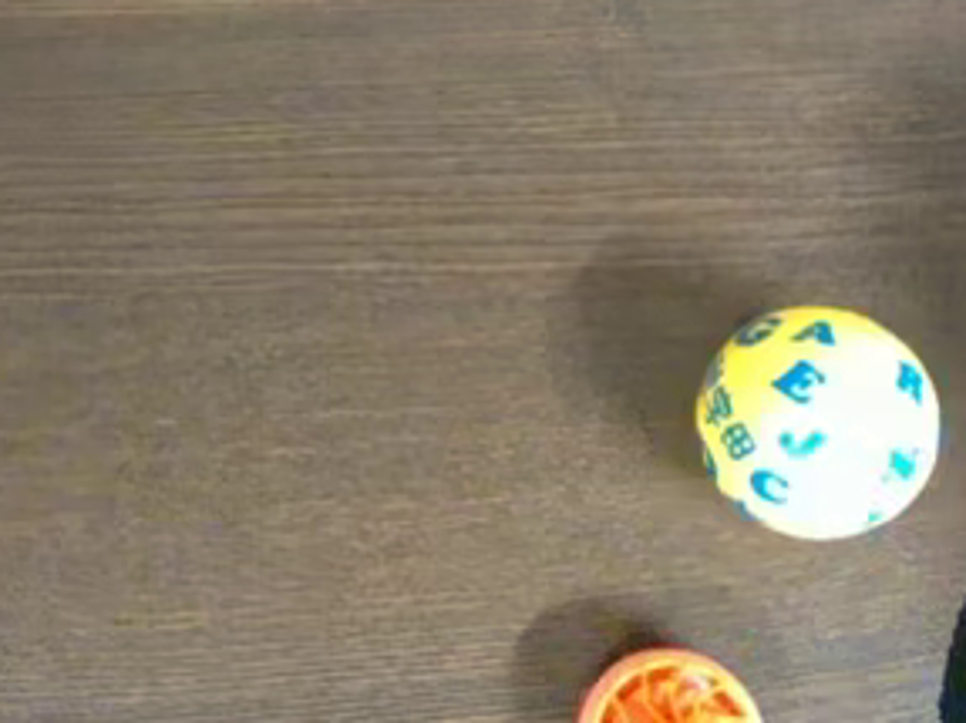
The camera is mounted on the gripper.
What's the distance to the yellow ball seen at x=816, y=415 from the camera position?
Estimated at 29.0 cm.

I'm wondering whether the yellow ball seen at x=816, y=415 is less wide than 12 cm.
Yes.

